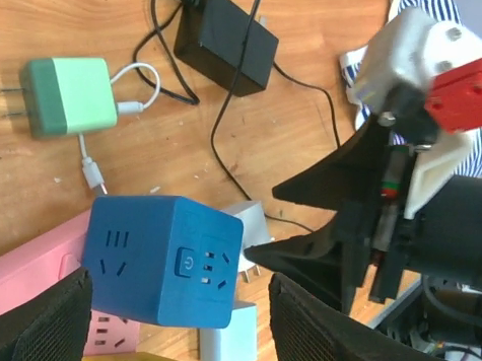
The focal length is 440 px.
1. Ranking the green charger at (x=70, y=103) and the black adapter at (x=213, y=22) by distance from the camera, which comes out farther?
The black adapter is the more distant one.
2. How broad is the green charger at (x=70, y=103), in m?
0.049 m wide.
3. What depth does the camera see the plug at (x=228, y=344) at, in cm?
Approximately 30.8 cm.
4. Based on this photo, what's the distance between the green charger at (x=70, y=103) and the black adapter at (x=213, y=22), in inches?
My estimate is 4.9 in.
